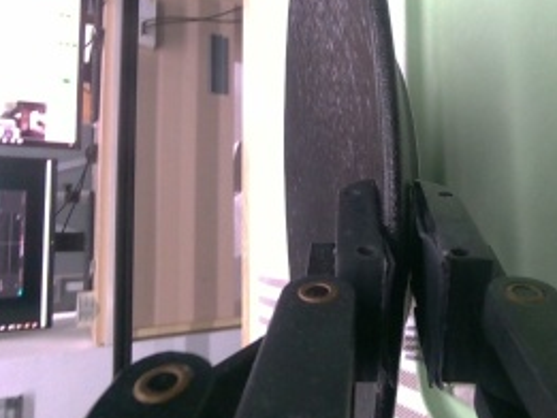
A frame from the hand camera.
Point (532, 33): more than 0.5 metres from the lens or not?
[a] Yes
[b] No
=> [b]
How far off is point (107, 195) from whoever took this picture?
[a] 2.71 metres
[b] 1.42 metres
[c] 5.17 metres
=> [b]
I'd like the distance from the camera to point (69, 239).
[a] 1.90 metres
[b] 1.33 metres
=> [a]
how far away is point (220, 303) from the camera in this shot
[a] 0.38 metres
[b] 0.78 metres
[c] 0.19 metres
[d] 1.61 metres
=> [d]
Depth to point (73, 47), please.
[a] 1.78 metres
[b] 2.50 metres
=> [a]
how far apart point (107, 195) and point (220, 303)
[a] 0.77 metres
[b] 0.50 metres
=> [b]
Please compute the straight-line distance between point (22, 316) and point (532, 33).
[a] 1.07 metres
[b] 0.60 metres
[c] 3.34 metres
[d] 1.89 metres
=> [d]
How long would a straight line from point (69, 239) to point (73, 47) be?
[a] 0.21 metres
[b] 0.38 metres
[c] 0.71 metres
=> [c]
